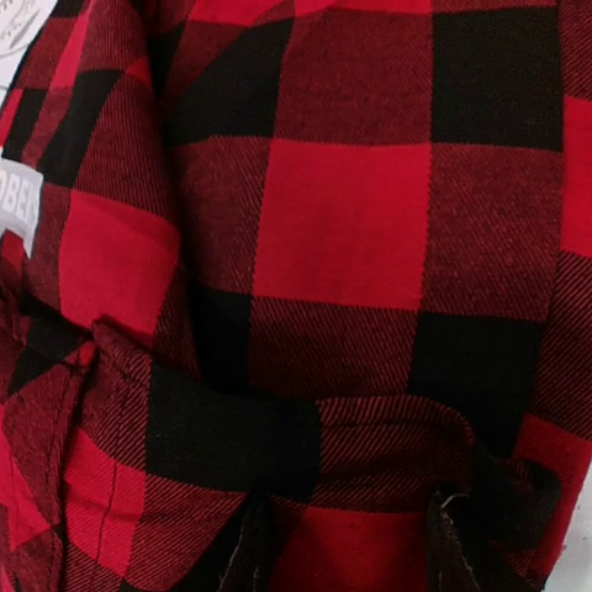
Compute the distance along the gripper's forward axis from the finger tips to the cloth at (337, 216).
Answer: 2.9 centimetres.
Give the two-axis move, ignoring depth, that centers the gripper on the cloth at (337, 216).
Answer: 0.2 centimetres left / 6.3 centimetres up.
